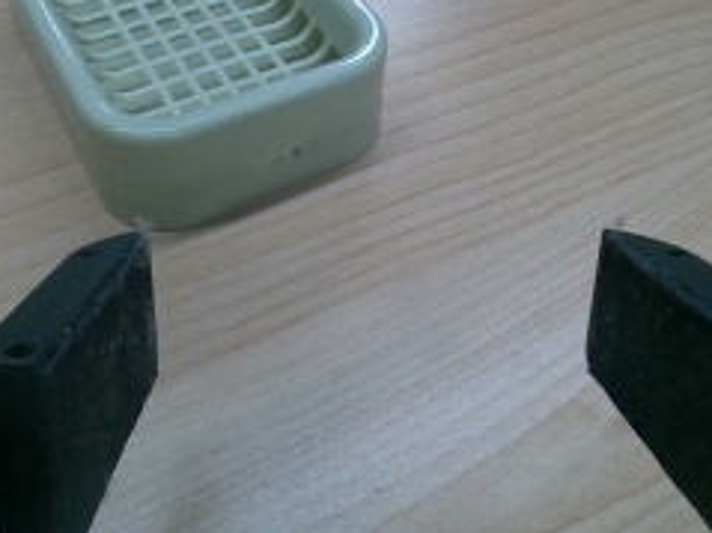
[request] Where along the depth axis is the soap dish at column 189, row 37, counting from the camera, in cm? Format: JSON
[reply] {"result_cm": 18.9}
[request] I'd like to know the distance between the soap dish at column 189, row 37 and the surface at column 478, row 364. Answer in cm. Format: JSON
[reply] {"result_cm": 12.6}
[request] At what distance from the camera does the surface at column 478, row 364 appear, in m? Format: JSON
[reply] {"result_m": 0.158}
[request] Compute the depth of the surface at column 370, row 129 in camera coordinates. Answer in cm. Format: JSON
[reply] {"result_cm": 18.6}
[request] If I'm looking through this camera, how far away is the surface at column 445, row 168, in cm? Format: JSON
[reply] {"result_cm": 19.2}
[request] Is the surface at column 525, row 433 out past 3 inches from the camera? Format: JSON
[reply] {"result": true}
